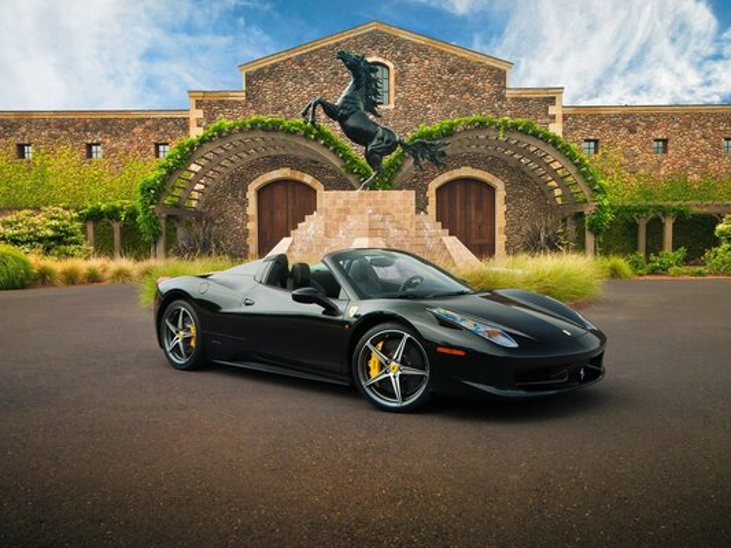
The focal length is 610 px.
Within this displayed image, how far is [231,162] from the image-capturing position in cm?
2151

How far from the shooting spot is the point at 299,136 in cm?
1879

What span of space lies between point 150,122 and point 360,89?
15163 mm

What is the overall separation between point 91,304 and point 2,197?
740 inches

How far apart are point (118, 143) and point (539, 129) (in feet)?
55.8

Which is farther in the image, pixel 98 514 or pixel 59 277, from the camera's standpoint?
pixel 59 277

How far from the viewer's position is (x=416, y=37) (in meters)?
22.9

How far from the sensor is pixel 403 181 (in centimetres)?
2310

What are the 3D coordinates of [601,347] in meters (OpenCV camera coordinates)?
(1.56, 0.48, 4.04)

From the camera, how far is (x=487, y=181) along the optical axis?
22928 mm

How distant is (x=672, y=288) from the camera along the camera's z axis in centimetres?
1352

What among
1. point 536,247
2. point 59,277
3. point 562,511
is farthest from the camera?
point 536,247

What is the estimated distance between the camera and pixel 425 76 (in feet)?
75.7

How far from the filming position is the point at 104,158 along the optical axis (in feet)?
83.6

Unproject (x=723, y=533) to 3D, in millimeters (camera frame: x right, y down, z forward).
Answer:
(1273, 924, 2173)

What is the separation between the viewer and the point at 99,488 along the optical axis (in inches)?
105

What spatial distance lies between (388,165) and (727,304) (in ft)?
37.2

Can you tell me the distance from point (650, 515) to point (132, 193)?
2557cm

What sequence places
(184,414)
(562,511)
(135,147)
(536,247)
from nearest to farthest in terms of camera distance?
(562,511) → (184,414) → (536,247) → (135,147)

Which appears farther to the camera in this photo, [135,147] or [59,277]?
[135,147]

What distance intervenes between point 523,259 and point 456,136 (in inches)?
325

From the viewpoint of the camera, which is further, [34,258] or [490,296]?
[34,258]

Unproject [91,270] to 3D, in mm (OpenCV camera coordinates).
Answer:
(-6999, -88, 15680)
